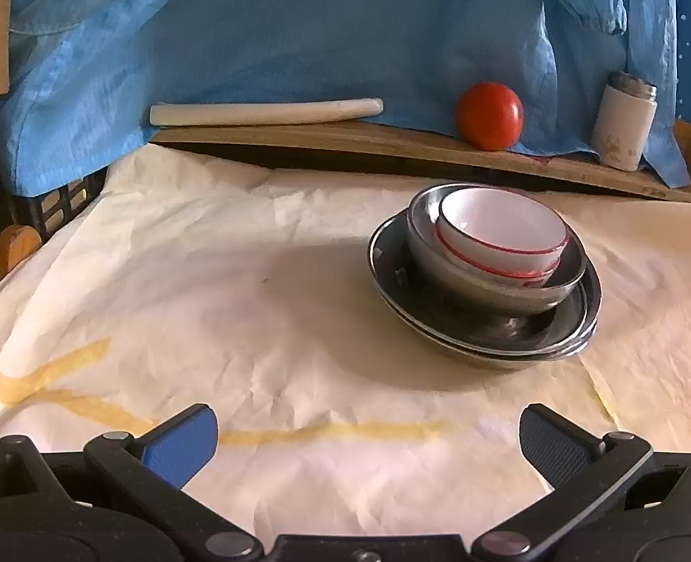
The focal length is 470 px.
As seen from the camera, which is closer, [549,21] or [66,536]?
[66,536]

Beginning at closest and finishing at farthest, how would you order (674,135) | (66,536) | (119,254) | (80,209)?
(66,536)
(119,254)
(80,209)
(674,135)

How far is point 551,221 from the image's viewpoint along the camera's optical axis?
283 mm

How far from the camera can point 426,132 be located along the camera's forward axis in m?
0.444

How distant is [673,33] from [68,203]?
2.137ft

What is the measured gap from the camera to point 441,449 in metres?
0.217

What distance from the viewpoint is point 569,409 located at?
0.798ft

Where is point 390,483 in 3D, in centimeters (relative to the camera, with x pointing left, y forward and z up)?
(-2.0, 19.9, -9.1)

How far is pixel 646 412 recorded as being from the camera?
9.50 inches

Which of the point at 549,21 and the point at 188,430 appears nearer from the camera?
the point at 188,430

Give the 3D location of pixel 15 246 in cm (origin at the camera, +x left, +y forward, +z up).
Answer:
(22.6, 26.3, 2.5)

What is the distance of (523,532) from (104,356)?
0.238 meters

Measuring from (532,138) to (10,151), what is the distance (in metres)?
0.482

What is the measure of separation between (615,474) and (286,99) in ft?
1.457

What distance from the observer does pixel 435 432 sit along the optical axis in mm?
226

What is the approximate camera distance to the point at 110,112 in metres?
0.346

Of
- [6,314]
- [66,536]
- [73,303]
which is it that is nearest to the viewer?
[66,536]

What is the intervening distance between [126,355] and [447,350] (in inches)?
7.30

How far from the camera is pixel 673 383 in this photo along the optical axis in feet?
0.874

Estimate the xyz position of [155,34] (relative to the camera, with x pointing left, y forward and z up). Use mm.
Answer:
(170, 350, 219)

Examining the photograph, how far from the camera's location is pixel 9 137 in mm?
246

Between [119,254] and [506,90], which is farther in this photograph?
[506,90]

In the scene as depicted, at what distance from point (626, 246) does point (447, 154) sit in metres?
0.216
